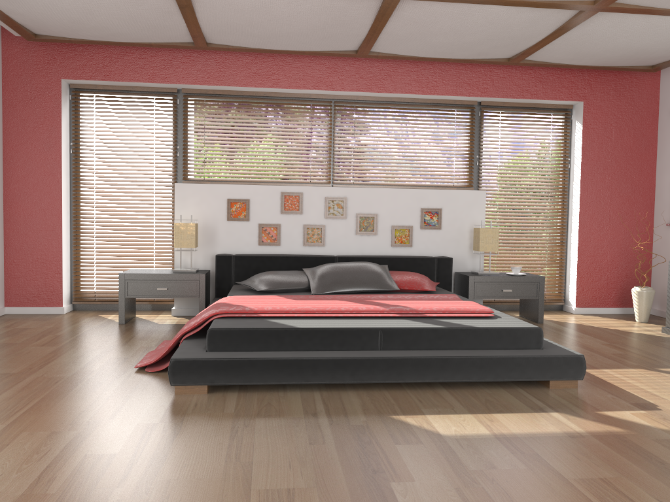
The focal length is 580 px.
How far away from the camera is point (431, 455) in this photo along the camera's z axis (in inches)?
86.7

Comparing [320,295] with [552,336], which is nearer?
[320,295]

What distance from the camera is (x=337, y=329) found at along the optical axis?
3.11m

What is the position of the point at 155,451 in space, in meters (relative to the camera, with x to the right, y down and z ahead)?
(-0.68, 0.76, 2.19)

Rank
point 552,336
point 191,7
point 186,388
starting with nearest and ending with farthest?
1. point 186,388
2. point 191,7
3. point 552,336

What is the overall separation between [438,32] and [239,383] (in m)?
3.04

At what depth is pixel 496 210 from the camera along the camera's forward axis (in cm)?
585

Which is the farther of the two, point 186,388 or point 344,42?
point 344,42

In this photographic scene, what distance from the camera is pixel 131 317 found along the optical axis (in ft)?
16.5

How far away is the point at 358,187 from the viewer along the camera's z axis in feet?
17.7

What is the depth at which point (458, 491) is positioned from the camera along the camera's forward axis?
1.91m

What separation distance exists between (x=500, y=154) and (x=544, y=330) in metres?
1.90

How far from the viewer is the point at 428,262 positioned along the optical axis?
5.32m

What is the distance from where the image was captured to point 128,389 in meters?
2.97

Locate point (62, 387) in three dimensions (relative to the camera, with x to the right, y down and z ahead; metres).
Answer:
(-1.41, 0.70, 3.00)

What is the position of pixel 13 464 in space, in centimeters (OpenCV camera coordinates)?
(-114, 76, 206)

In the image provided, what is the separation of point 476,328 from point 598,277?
10.5 feet

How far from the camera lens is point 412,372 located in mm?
3007

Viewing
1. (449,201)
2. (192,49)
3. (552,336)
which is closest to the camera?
(552,336)

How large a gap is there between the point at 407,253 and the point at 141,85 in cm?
292

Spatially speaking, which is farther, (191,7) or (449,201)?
(449,201)

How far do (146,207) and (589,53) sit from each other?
4.16m

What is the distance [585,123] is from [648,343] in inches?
93.1
